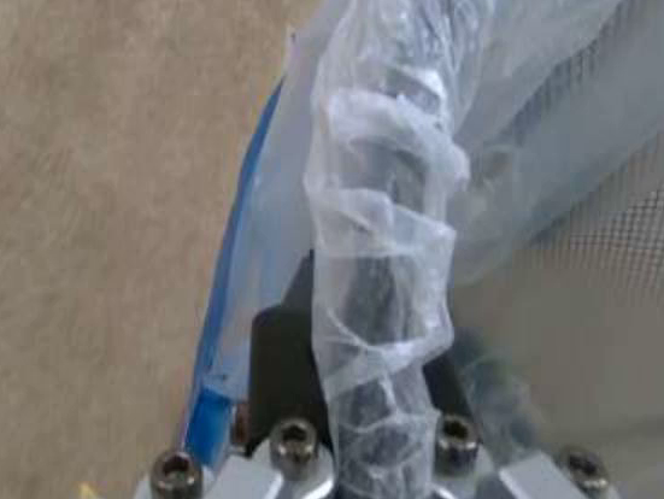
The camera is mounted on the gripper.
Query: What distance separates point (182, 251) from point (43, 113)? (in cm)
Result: The distance is about 12.2 centimetres.
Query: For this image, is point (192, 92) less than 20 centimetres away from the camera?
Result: no
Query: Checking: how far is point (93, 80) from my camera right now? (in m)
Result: 0.420 metres or so.
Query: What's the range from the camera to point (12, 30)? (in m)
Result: Around 0.411 metres.
